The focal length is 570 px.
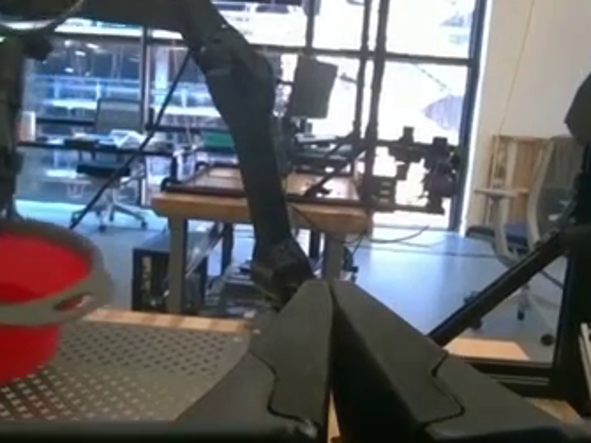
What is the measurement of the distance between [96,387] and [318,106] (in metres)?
2.891

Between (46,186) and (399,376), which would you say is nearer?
(399,376)

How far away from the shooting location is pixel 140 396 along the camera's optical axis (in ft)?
1.368

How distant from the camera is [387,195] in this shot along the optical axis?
2.343 m

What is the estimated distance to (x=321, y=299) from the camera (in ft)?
0.312

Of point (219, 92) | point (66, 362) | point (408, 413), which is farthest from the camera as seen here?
point (219, 92)

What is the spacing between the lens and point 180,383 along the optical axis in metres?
0.440

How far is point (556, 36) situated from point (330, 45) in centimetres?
161.5

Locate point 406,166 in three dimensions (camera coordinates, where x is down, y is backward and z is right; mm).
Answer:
(-226, -2350, 454)

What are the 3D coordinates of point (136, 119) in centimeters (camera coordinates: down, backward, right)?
(-77.8, -428.7, -120.6)

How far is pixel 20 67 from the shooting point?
0.517 meters

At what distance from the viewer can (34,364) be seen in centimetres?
40.8

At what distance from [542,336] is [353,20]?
8.435 ft

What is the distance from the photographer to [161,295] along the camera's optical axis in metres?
2.458

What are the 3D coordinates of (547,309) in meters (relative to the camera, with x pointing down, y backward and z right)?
(0.513, -3.371, 1.473)

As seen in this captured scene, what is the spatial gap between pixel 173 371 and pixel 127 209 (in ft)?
12.382

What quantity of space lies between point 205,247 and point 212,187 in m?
0.538

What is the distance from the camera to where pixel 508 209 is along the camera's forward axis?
350.9 centimetres

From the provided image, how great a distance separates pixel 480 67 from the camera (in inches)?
164.79

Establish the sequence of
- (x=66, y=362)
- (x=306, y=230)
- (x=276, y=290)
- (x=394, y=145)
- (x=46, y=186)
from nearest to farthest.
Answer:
1. (x=66, y=362)
2. (x=276, y=290)
3. (x=306, y=230)
4. (x=394, y=145)
5. (x=46, y=186)

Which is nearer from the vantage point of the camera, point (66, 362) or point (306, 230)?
point (66, 362)

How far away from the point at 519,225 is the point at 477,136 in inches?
45.36

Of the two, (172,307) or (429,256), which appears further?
(429,256)
